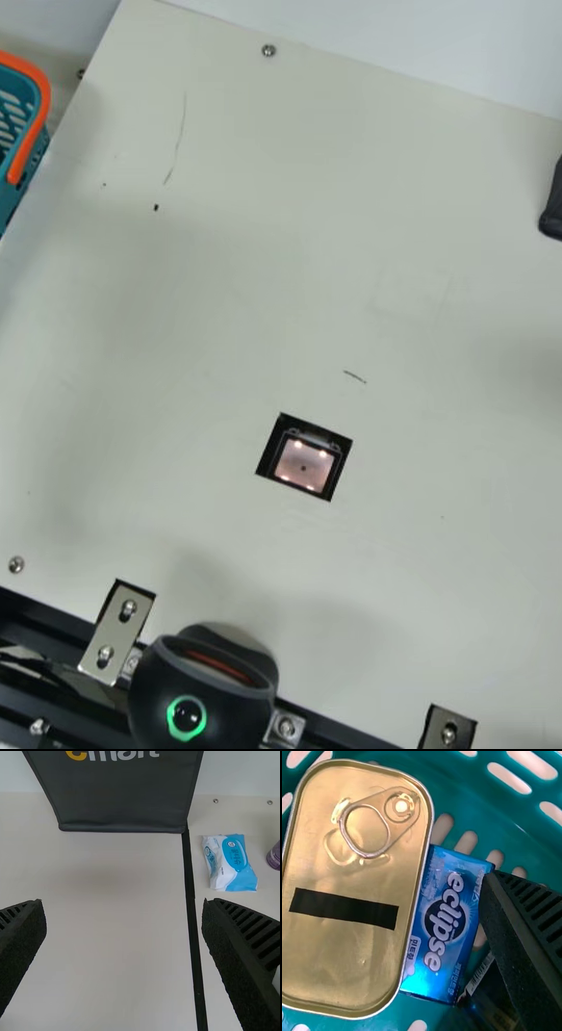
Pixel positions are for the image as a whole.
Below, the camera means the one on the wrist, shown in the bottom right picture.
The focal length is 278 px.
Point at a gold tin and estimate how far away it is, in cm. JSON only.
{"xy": [341, 953], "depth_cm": 11.1}
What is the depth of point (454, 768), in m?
0.154
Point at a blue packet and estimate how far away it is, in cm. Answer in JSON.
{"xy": [445, 924], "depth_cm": 14.0}
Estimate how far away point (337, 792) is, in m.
0.113
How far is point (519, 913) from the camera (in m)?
0.089
